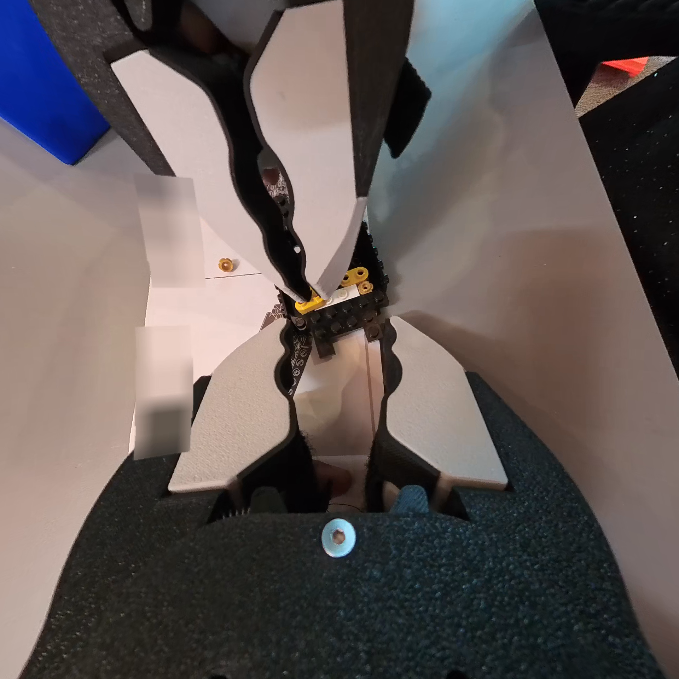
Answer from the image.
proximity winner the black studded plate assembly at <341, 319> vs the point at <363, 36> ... the point at <363, 36>
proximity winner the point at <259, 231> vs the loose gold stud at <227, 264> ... the point at <259, 231>
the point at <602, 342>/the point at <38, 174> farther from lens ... the point at <38, 174>
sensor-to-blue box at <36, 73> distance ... 0.159 meters
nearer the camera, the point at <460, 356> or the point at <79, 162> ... the point at <460, 356>
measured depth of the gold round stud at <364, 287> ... 0.145 meters
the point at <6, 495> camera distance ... 0.144 meters
